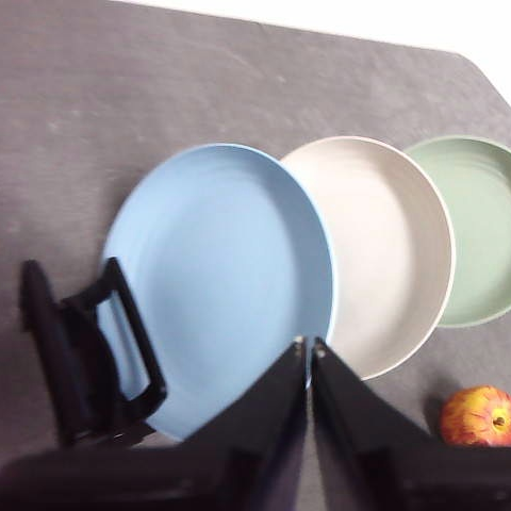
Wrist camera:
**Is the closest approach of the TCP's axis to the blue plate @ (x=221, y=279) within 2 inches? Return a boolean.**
false

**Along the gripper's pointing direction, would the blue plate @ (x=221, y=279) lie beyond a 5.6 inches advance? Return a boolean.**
true

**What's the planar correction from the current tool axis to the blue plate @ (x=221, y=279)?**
left by 2.5 inches, down by 2.6 inches

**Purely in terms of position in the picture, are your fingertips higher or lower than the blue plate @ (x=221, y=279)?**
lower

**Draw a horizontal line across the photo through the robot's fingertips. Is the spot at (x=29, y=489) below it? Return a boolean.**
true

